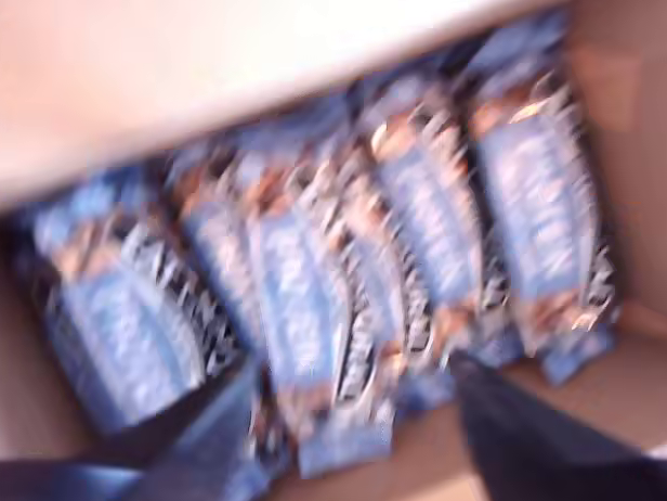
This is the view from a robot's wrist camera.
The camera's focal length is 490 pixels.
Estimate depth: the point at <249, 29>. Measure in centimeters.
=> Estimated at 12.7 cm.
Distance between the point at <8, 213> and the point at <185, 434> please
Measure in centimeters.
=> I'd say 13.4 cm.
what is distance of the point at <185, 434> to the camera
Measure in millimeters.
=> Approximately 88 mm.
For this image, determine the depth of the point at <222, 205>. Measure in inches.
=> About 7.7 in.
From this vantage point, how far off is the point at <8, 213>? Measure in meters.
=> Its depth is about 0.177 m.
